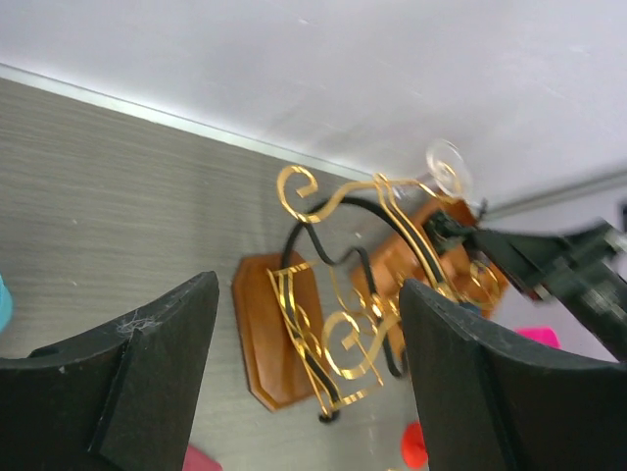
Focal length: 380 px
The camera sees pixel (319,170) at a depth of 678 millimeters.
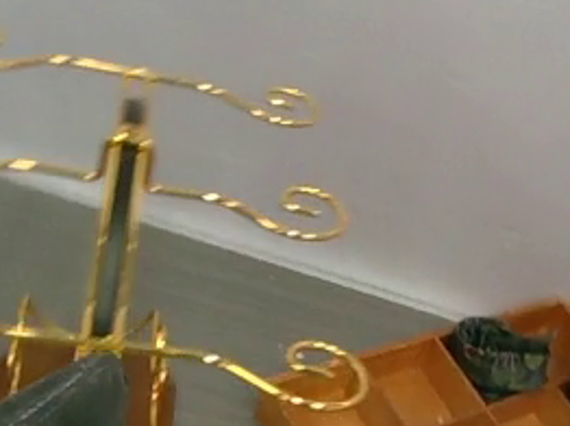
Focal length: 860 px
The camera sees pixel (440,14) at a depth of 695 millimeters.
